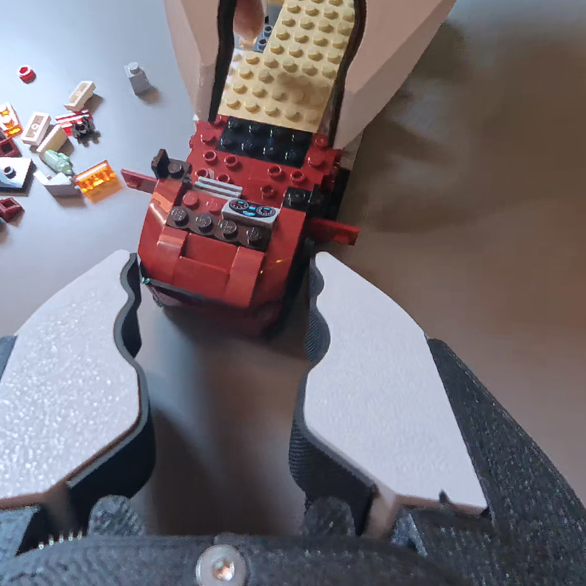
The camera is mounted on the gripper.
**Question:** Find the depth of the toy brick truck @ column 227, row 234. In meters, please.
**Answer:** Approximately 0.124 meters.

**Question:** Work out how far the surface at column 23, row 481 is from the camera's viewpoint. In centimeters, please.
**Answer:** Depth: 5.7 centimeters.

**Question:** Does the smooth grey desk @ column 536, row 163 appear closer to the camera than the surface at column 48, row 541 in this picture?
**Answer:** no

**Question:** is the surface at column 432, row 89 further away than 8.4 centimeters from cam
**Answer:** yes

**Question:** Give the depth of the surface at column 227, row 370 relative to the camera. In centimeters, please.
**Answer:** 14.7 centimeters, roughly.

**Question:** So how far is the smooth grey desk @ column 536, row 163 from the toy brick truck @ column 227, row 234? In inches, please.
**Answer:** It comes to 5.2 inches.

